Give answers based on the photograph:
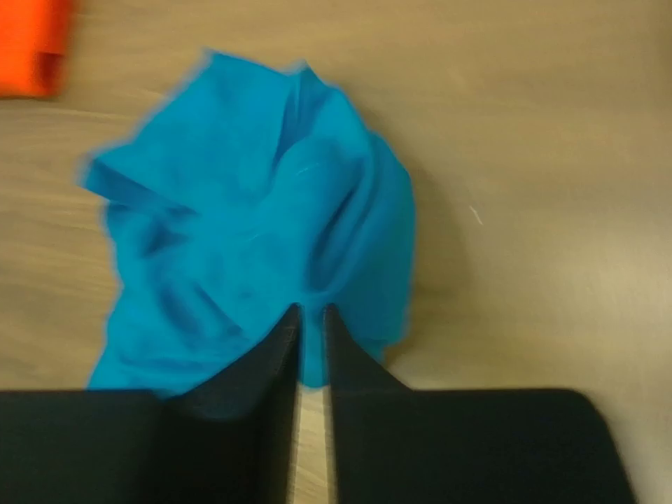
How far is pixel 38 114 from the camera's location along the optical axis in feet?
1.799

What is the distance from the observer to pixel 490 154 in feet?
1.052

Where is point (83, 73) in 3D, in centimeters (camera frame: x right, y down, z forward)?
(-29.2, -20.7, 52.1)

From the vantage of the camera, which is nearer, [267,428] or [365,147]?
[267,428]

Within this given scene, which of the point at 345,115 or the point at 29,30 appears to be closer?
the point at 345,115

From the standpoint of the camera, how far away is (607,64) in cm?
29.7

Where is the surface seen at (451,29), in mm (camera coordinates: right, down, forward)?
(87, -168, 344)

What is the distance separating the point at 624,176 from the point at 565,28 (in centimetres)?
11.1

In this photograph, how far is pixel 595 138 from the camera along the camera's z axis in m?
0.294

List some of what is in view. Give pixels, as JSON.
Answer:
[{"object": "teal-blue t-shirt", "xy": [248, 232]}]

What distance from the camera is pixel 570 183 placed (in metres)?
0.297

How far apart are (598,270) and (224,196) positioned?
0.267 m

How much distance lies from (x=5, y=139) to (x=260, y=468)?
66.9 cm

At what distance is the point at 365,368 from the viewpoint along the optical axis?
91 millimetres

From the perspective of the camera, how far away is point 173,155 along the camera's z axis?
1.213 feet

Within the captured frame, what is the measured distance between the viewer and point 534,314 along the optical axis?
0.296 m

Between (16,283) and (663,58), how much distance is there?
2.110 ft

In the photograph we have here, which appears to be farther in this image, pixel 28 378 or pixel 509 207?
pixel 28 378
